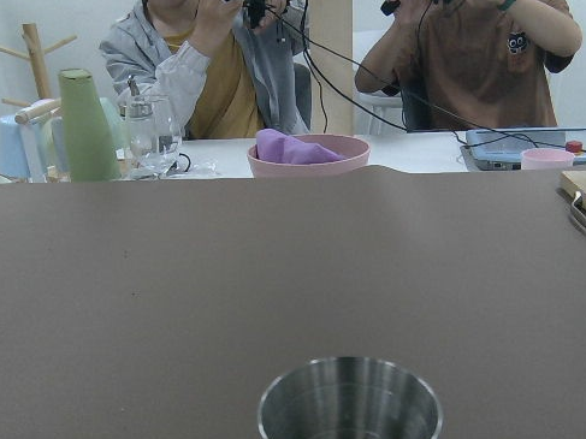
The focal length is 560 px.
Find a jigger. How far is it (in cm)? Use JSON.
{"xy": [348, 423], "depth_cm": 17.0}
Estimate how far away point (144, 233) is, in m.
0.574
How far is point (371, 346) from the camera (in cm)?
37.6
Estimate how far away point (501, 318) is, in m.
0.402
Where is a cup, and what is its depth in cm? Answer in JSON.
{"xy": [540, 158], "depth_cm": 86.0}
